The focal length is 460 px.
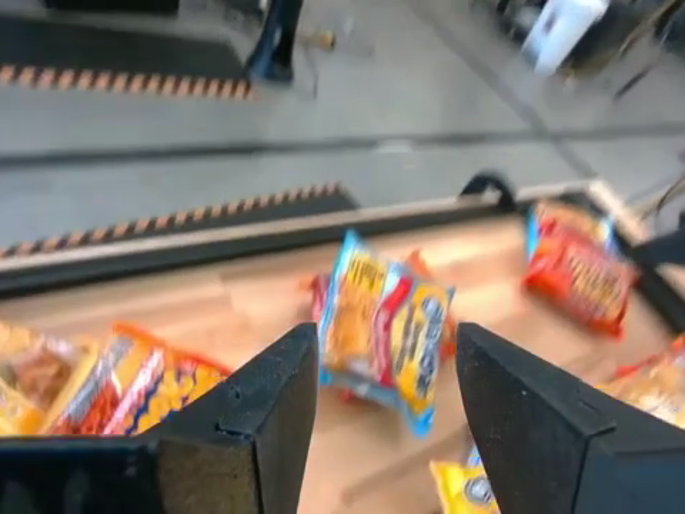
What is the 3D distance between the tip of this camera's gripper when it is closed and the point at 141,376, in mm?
264

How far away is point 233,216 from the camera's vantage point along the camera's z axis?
1633 millimetres

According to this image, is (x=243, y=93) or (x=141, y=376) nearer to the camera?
(x=141, y=376)

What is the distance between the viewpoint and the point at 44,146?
1559 millimetres

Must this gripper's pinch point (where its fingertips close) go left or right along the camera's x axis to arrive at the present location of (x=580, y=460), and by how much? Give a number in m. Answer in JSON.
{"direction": "right", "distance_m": 0.019}

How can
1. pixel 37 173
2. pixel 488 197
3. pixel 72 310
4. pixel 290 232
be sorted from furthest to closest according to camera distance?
pixel 37 173, pixel 488 197, pixel 290 232, pixel 72 310

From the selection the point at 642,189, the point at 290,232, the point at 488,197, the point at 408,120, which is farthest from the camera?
the point at 642,189

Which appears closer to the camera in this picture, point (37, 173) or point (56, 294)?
point (56, 294)

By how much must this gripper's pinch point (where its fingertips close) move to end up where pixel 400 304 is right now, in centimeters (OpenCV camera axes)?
(4.0, 2.2, 29.7)

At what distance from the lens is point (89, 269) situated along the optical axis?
387 mm

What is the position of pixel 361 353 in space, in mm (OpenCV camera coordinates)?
(15, 76, 363)

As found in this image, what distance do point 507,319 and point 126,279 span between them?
1.337 ft

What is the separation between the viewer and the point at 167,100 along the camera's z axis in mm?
1940

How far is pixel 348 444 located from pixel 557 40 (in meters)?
4.033

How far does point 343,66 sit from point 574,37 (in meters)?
2.063

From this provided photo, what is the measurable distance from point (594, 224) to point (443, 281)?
0.304 meters

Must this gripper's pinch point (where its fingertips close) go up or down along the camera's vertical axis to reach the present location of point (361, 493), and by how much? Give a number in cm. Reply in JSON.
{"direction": "down", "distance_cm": 16.3}

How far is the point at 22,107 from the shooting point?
1638 millimetres

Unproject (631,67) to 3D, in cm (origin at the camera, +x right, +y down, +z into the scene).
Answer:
(287.5, -188.1, 454.3)

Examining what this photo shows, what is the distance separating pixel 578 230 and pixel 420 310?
33.0cm

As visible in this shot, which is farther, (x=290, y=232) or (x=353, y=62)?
(x=353, y=62)

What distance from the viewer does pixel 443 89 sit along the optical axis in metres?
2.922

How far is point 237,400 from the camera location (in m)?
0.068

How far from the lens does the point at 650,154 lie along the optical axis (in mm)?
3372

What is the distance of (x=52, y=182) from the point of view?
4.858ft

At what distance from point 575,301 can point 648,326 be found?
154 mm

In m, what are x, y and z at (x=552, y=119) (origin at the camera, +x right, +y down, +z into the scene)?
(1.470, -0.961, 3.204)
